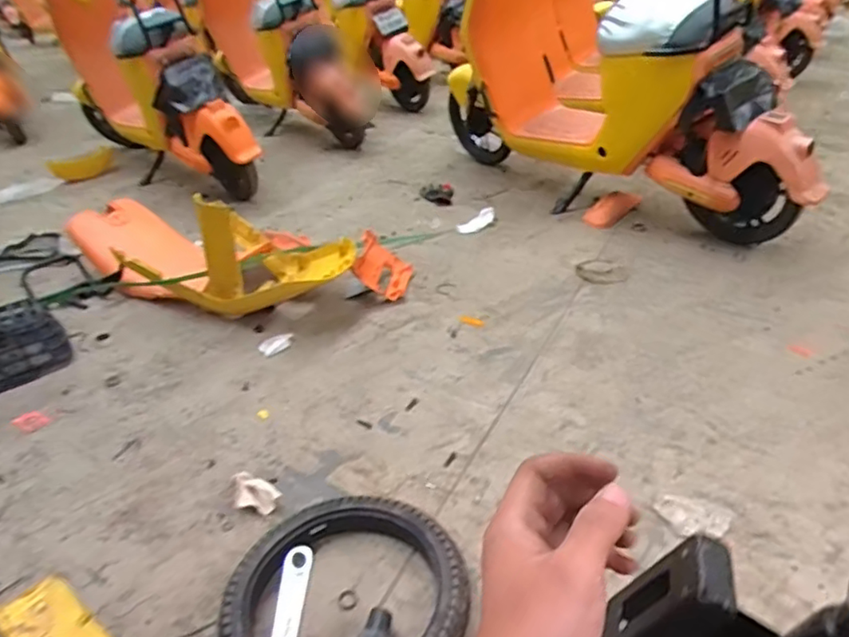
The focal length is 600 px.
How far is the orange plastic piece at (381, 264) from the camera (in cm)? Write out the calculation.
Edge pixels: (361, 236), (411, 278)
Physical span ~ 19.2 cm
Span in pixels = sqrt((411 - 361)**2 + (278 - 236)**2) = 65 px
Depth = focal length * physical span / span in pixels = 600 * 19.2 / 65 = 177.2 cm
